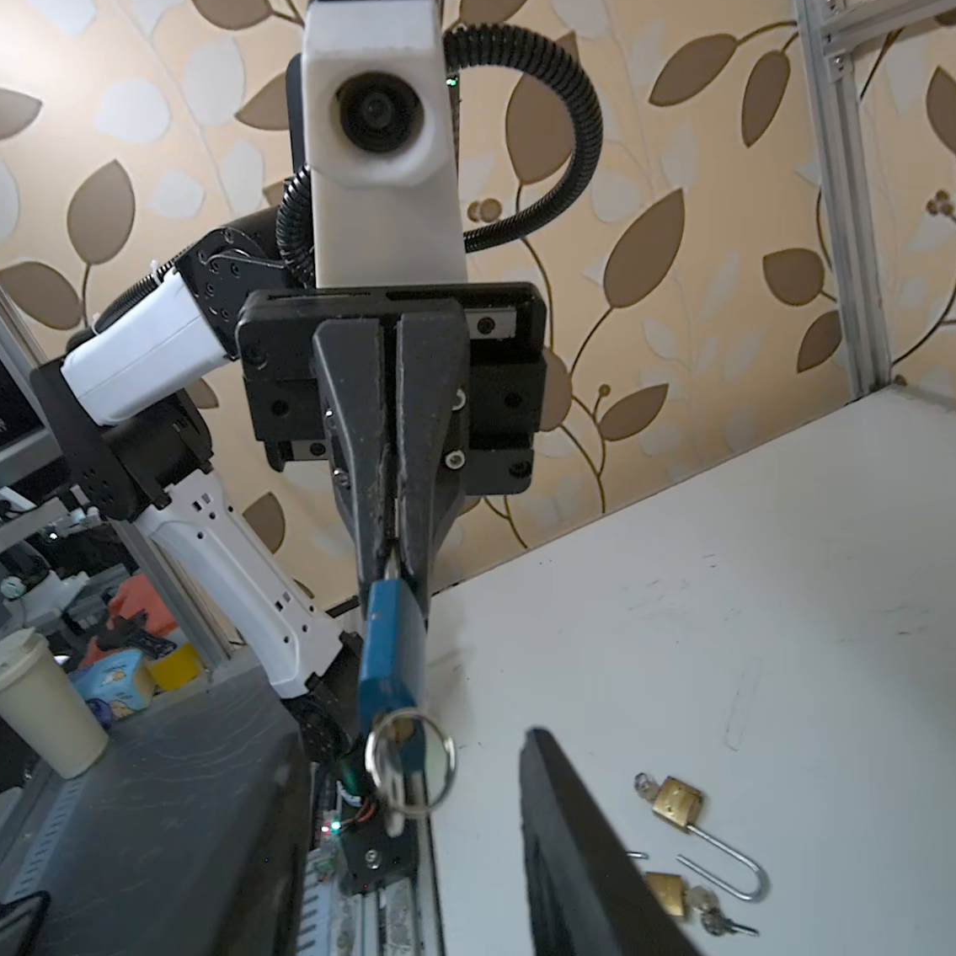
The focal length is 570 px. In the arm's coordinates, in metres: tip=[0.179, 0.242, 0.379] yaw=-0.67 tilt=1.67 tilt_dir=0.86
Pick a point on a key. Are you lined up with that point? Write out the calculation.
Key: at (398, 787)
Going straight down, the gripper lands: below the image
Offset right in the image ≈ 0.003 m
Offset up in the image ≈ -0.013 m (measured parallel to the ground, though from here the point appears above the landing spot)
Image right, in the arm's axes = (cos(yaw), sin(yaw)) = (cos(-0.67), sin(-0.67)) = (0.784, -0.621)
Image up, in the arm's axes = (-sin(yaw), cos(yaw)) = (0.621, 0.784)
Move = offset right × image right + offset up × image up = 0.003 × (0.784, -0.621) + (-0.013) × (0.621, 0.784) = (-0.006, -0.012) m
Target = tip + move = (0.179, 0.242) + (-0.006, -0.012) = (0.173, 0.230) m
Length of the move = √((-0.006)² + (-0.012)²) = 0.013 m
Lined up (within 0.02 m)? 0.013 < 0.02, so yes
